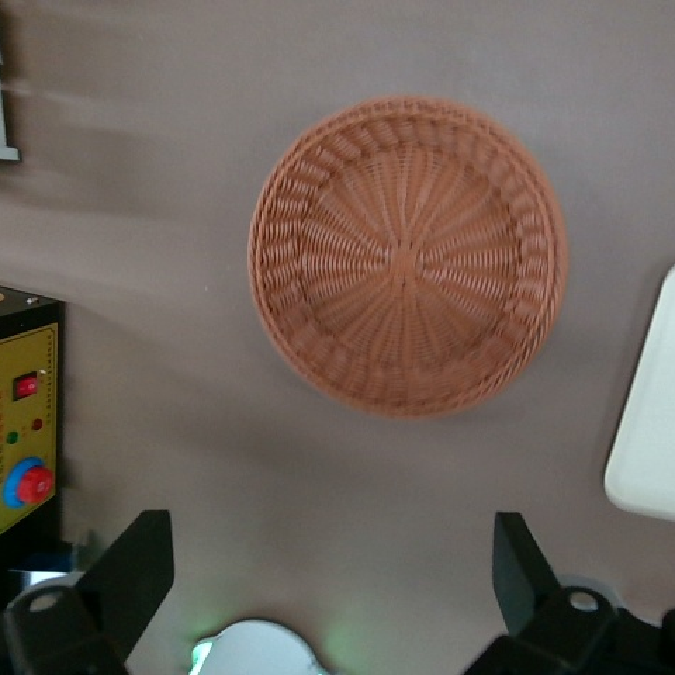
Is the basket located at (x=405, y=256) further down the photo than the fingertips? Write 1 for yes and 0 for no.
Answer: 0
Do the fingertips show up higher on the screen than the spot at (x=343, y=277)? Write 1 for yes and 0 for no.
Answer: 0
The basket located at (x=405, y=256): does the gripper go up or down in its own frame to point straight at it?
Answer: up
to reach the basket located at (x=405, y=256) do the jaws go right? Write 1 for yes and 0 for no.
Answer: 1
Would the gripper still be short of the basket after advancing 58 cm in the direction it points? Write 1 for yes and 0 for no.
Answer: 0
